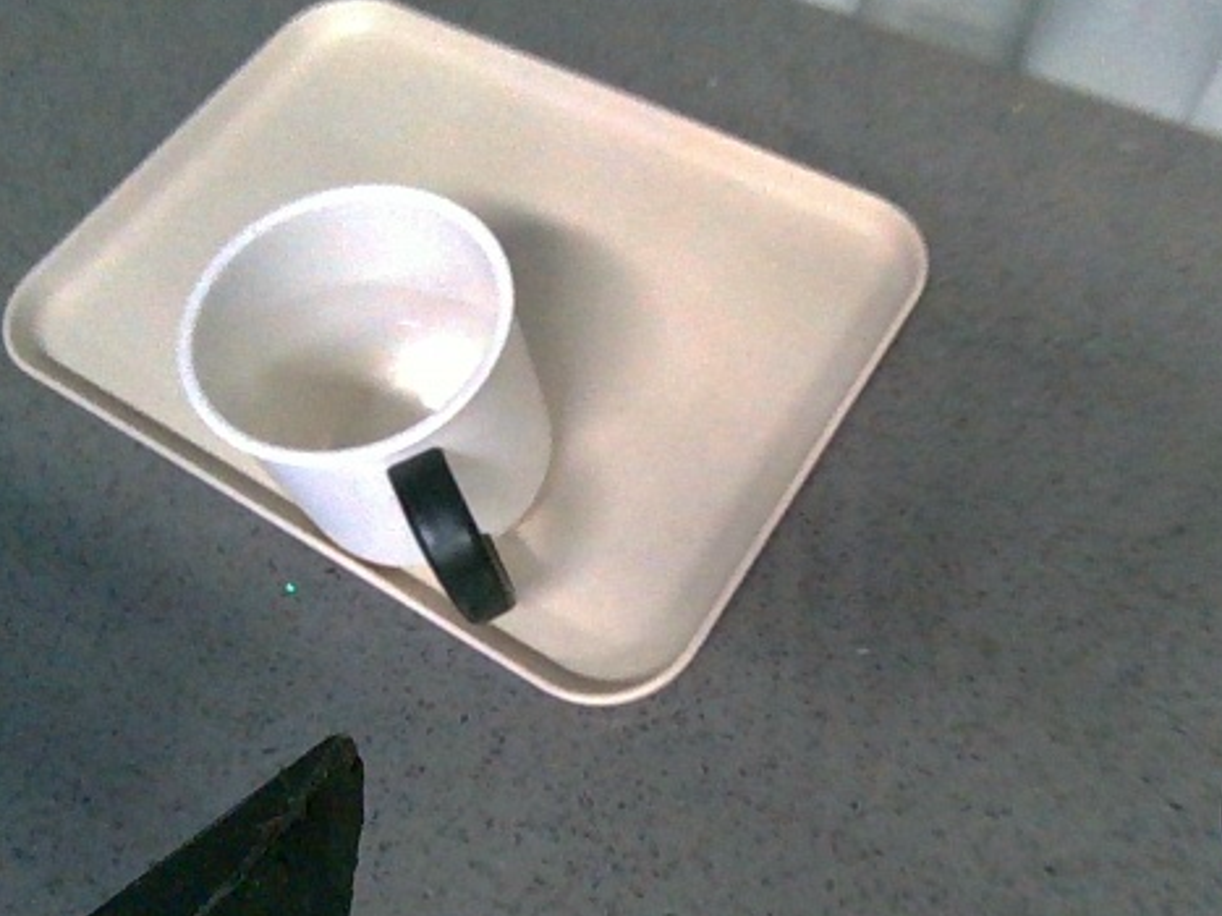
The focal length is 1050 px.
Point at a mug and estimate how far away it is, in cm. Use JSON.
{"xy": [351, 354], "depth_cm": 36.3}
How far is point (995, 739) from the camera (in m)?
0.320
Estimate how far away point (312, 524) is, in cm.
36.1
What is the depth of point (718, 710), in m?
0.328
